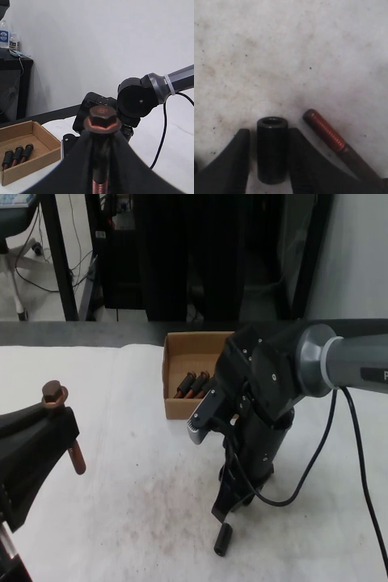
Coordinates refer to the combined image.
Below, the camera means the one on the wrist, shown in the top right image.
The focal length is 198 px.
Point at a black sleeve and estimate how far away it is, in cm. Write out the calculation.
Pixel: (272, 150)
Edges: (272, 116), (272, 184)
Apparent size = 184 - 116 = 68 px
True size ≈ 3.7 cm
Distance = focal length * true size / apparent size = 198 * 3.7 / 68 = 10.8 cm
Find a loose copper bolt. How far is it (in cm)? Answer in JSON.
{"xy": [329, 135], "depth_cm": 11.3}
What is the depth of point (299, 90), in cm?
11.8
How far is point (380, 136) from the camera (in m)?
0.12
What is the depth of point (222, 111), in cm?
12.1
